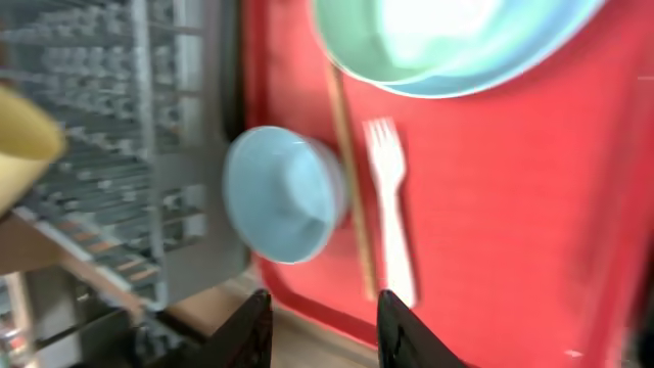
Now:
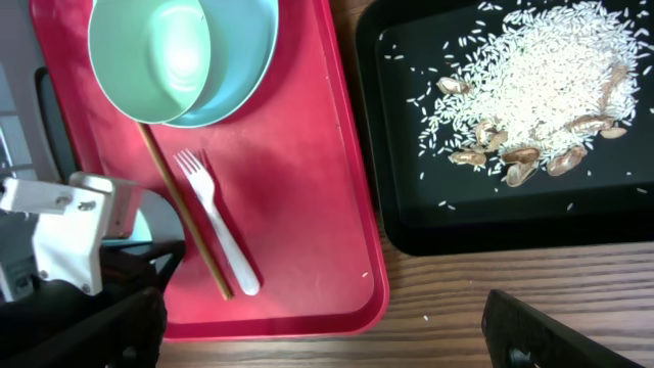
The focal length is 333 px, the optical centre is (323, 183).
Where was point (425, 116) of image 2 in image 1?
out of view
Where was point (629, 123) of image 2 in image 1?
out of view
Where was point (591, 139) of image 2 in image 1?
out of view
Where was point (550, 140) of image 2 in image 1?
out of view
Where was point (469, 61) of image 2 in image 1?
out of view
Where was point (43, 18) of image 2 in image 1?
out of view
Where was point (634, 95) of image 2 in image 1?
out of view
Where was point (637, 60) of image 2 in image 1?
out of view
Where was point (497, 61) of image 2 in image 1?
out of view
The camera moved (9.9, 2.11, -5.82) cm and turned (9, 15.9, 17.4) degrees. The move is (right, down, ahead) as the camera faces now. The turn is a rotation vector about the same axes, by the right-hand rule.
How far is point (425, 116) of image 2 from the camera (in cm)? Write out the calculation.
In image 1: out of view, so can't triangulate
Depth by eye ≈ 26.5 cm
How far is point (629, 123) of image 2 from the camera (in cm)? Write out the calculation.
In image 1: out of view, so can't triangulate
Depth by eye ≈ 23.0 cm
